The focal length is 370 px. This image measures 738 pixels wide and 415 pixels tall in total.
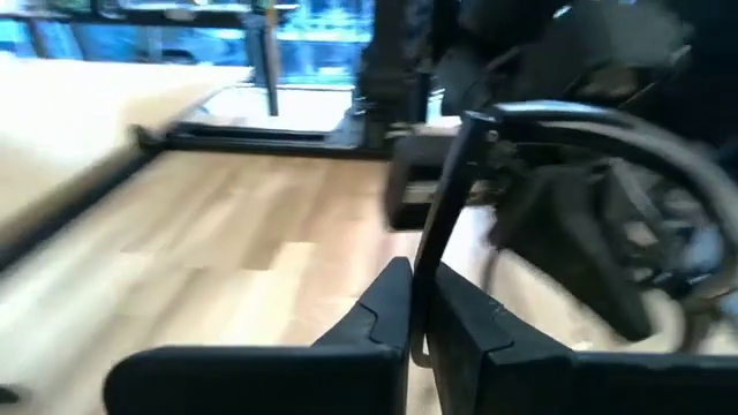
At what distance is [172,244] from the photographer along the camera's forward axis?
44.2 cm

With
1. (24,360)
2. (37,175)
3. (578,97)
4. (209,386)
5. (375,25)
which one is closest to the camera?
(209,386)

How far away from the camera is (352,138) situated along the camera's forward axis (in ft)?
2.195

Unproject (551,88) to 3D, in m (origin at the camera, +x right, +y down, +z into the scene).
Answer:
(0.090, -0.062, 0.186)

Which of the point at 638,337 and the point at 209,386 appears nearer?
the point at 209,386

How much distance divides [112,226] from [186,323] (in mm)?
216

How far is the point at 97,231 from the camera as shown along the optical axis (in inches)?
18.18

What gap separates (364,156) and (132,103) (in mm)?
641

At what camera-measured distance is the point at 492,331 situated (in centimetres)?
6.3

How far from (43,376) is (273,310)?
0.186 metres

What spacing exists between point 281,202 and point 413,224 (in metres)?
0.365

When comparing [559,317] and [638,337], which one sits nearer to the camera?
[638,337]

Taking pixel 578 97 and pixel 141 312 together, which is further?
pixel 141 312

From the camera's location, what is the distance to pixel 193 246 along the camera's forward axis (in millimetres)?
441

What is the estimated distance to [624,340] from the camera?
158mm

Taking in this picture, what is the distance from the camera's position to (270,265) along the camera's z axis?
0.417 meters

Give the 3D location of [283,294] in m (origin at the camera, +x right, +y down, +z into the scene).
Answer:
(-0.091, 0.085, 0.381)

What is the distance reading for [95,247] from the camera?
1.424ft

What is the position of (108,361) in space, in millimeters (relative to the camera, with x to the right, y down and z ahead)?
(-222, 127, 311)

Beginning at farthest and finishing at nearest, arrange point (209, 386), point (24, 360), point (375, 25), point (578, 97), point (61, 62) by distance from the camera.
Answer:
point (61, 62) > point (375, 25) > point (24, 360) > point (578, 97) > point (209, 386)

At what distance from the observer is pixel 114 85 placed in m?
1.011

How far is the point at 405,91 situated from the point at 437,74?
30.1 cm

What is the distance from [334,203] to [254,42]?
6.454 ft
